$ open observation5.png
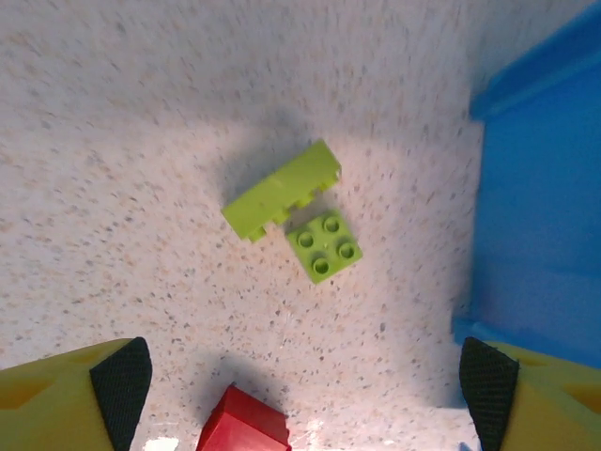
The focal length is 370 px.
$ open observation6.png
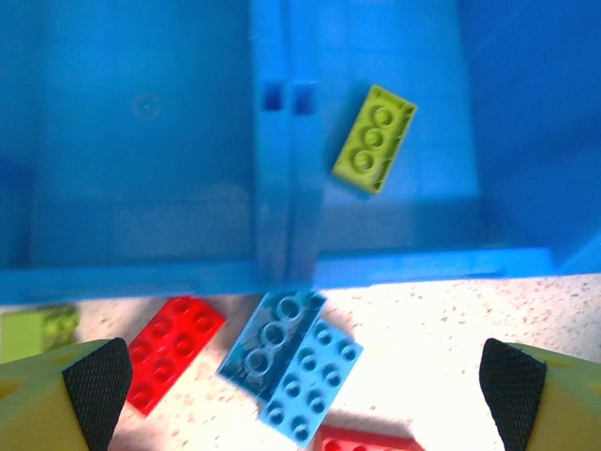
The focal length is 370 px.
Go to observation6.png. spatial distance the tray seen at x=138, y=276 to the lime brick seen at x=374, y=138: 15.9 cm
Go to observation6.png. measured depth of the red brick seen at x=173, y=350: 19.5 cm
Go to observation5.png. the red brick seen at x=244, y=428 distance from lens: 18.3 cm
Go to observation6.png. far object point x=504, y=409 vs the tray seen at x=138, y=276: The tray seen at x=138, y=276
